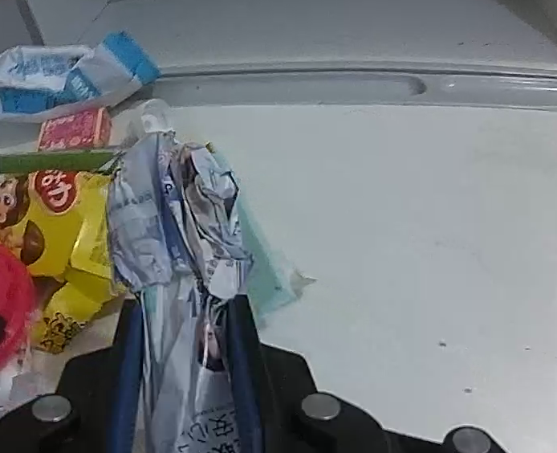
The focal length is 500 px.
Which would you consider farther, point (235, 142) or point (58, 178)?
point (235, 142)

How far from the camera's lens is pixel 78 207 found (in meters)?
0.221

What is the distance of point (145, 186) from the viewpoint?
13.7 centimetres

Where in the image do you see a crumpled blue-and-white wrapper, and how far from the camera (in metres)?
(192, 313), 0.120 metres

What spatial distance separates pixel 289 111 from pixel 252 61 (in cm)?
7.1

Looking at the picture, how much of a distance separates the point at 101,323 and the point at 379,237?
5.84 inches

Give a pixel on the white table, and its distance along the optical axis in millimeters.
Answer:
(465, 233), 251 millimeters

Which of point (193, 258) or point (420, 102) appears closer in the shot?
point (193, 258)

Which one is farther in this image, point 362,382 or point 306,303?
point 306,303

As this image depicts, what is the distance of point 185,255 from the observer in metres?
0.129

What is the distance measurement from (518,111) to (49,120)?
0.337 metres

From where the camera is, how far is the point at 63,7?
403 millimetres

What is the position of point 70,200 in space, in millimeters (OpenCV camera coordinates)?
(-100, -12, 223)

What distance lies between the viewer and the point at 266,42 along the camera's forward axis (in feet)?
1.290

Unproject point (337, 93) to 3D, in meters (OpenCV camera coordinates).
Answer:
(0.043, -0.092, 0.339)

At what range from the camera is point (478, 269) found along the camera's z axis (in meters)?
0.237

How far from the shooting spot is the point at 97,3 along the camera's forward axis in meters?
0.468

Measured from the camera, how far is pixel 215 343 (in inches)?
4.62

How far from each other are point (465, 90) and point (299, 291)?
0.658 feet
